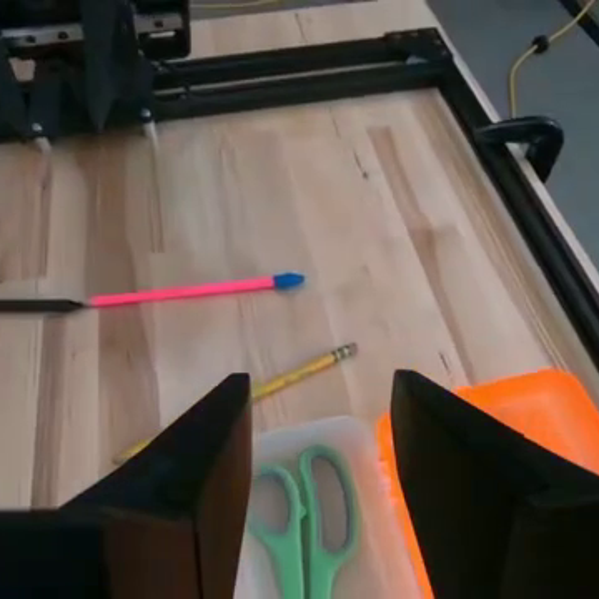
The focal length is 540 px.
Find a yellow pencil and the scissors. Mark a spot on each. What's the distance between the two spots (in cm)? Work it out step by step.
Yellow pencil: pixel (330, 358), depth ≈ 39.9 cm
Scissors: pixel (308, 564), depth ≈ 31.3 cm
Gap in the image plane ≈ 11.4 cm
Depth gap = 39.9 − 31.3 = 8.6 cm
Total distance = √(gap in the image plane² + depth gap²) = √(11.4² + 8.6²) = 14.3 cm
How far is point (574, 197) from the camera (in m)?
1.701
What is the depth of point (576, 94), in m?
2.000
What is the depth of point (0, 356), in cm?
40.8
